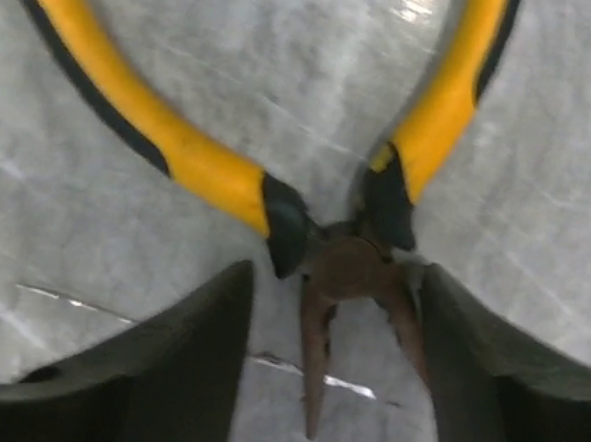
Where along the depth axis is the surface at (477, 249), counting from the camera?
~149 mm
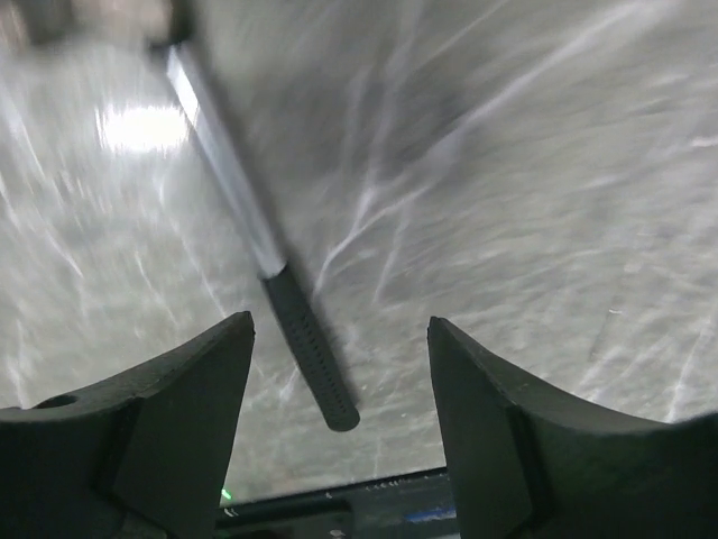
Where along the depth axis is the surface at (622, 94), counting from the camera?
~173 mm
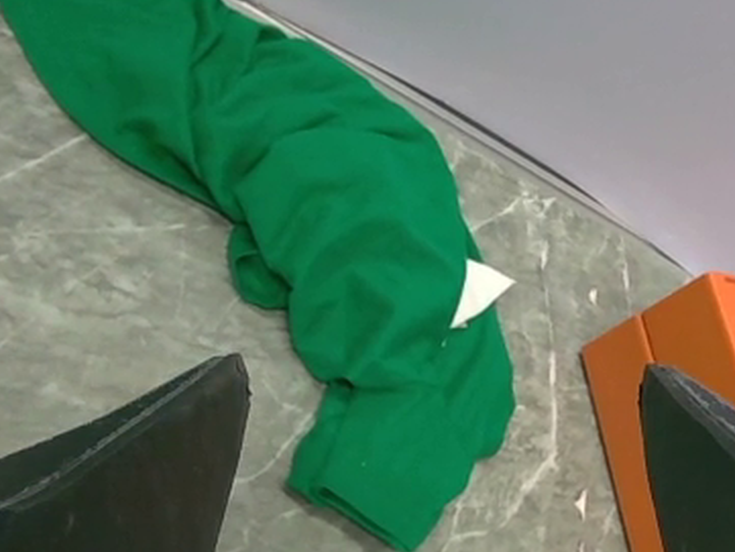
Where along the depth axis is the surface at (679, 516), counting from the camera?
~116 mm
